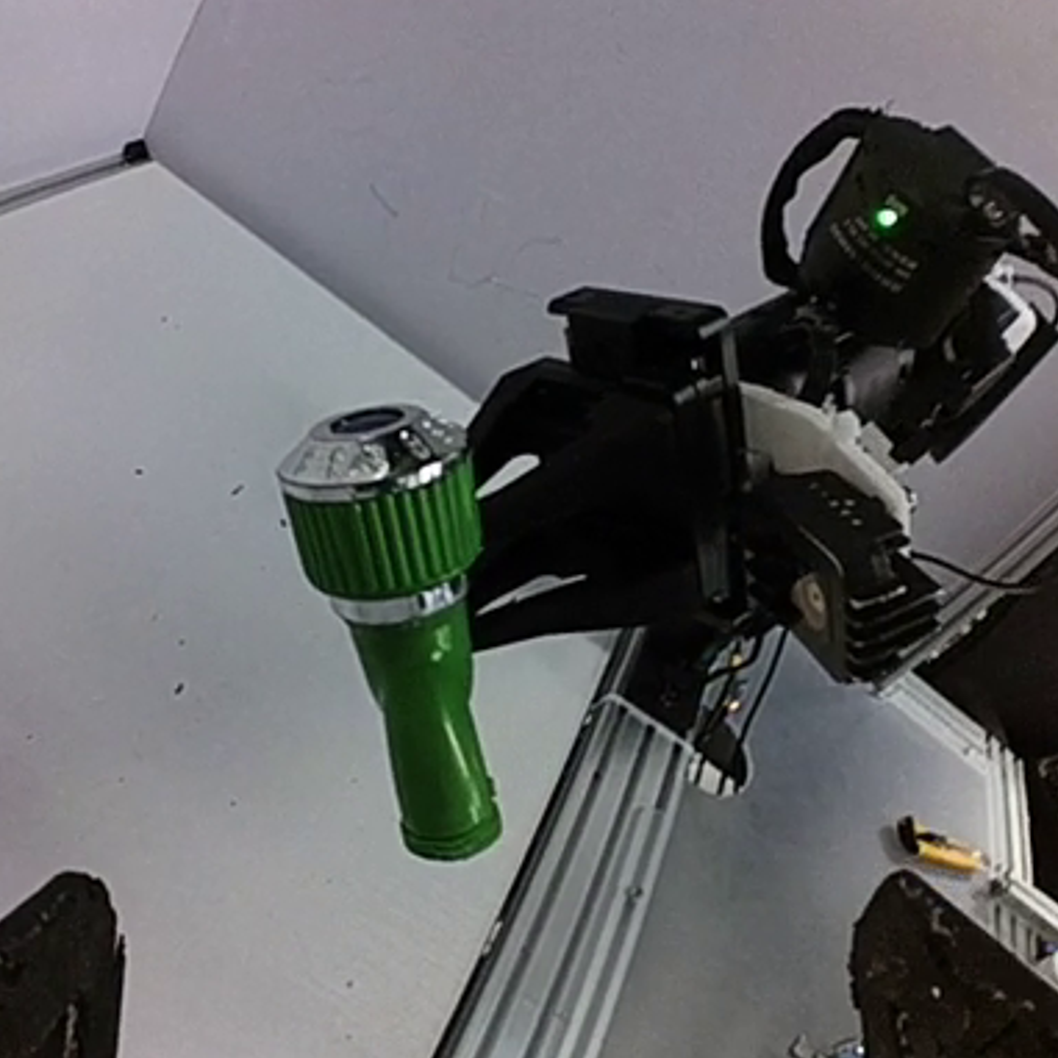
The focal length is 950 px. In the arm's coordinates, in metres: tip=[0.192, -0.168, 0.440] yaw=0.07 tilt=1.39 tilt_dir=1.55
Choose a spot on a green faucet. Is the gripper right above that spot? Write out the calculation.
Green faucet: at (395, 634)
Going straight down, the gripper lands: below the picture
Error right in the picture ≈ 0.002 m
Error up in the picture ≈ 0.079 m
Picture right, in the arm's axes = (cos(yaw), sin(yaw)) = (cos(0.07), sin(0.07)) = (0.998, 0.070)
Picture up, in the arm's axes = (-sin(yaw), cos(yaw)) = (-0.070, 0.998)
Move = error right · picture right + error up · picture up = 0.002 · (0.998, 0.070) + 0.079 · (-0.070, 0.998) = (-0.004, 0.079) m
New position = tip + move = (0.192, -0.168) + (-0.004, 0.079) = (0.188, -0.089) m
Length of the move = √((-0.004)² + 0.079²) = 0.079 m
Lined up (within 0.02 m)? 0.079 ≥ 0.02, so no
